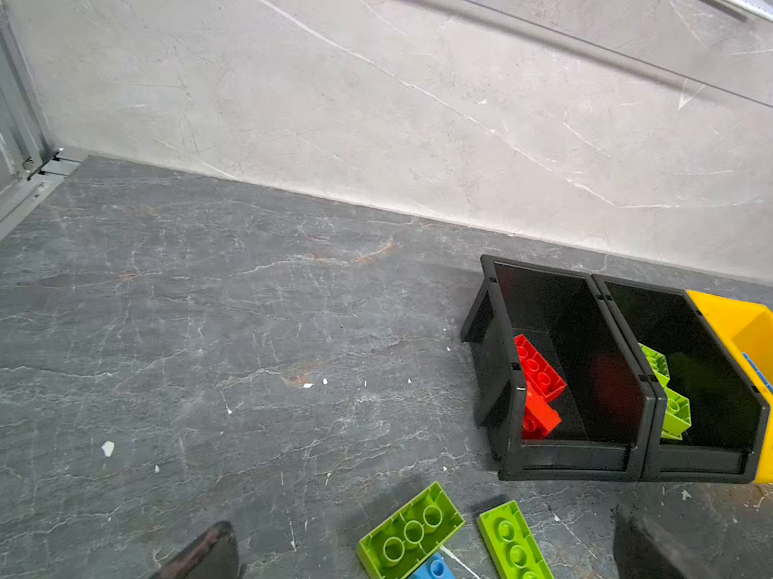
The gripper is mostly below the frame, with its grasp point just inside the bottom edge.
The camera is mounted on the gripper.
measured fingertip distance to the joined containers at <568, 467> ... 232 mm
